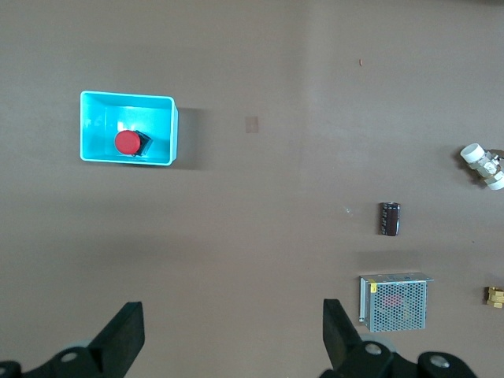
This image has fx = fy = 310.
Q: The red button at [128, 142] sideways from the fingers: how far in centimeters?
A: Left: 18.6 centimeters
Q: Using the camera on my hand, how far up or down is the red button at [128, 142] from where I point in centimeters?
A: Up: 11.3 centimeters
Q: i need the depth for the red button at [128, 142]
In centimeters, please.
A: 47.3 centimeters
